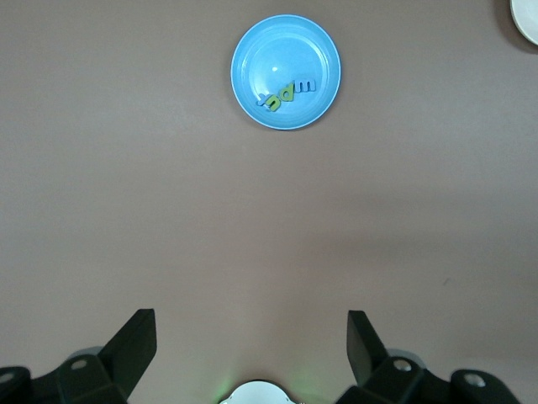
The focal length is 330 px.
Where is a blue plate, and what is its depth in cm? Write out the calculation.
Position in the image: (284, 73)
Endpoints: (246, 111), (325, 32)
Size in pixels = √((325 − 246)² + (111 − 32)²) = 112 px
True size ≈ 19.8 cm
Distance from the camera = focal length × true size / size in pixels = 330 × 19.8 / 112 = 58.3 cm
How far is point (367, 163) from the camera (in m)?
0.638
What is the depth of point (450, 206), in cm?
64.8
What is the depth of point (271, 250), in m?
0.673
